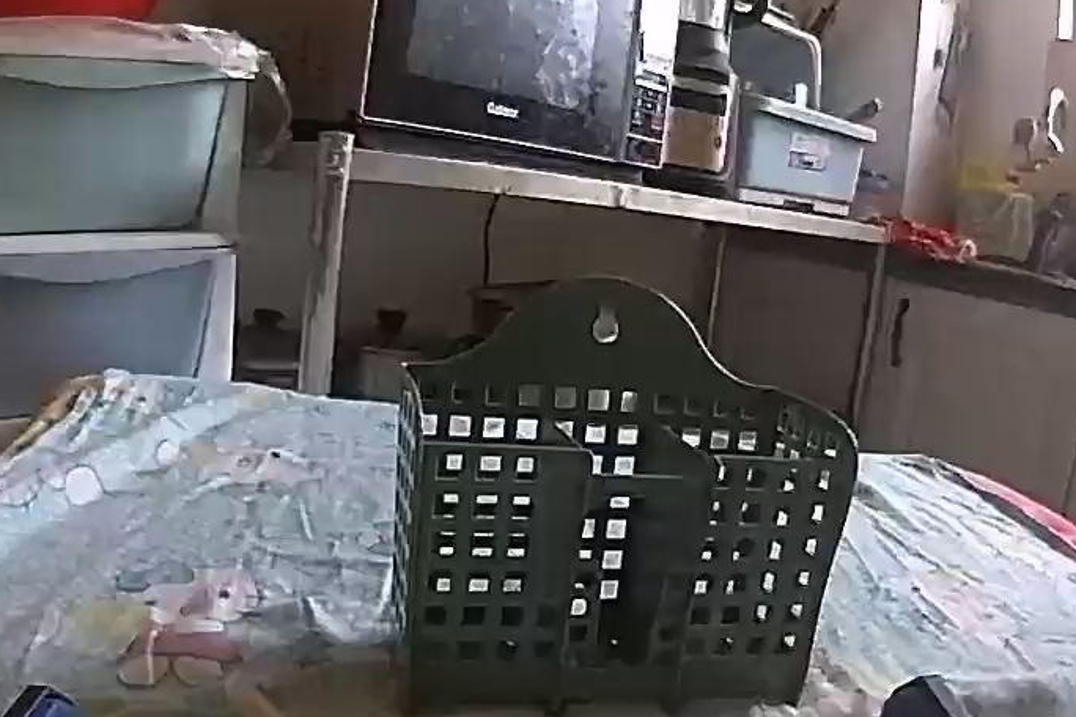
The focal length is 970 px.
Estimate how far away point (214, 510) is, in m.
0.532
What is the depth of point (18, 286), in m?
0.728
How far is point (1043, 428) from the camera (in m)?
1.433
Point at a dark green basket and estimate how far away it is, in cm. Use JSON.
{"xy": [622, 519], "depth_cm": 36.1}
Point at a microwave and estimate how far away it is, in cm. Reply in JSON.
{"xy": [403, 0], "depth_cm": 87.0}
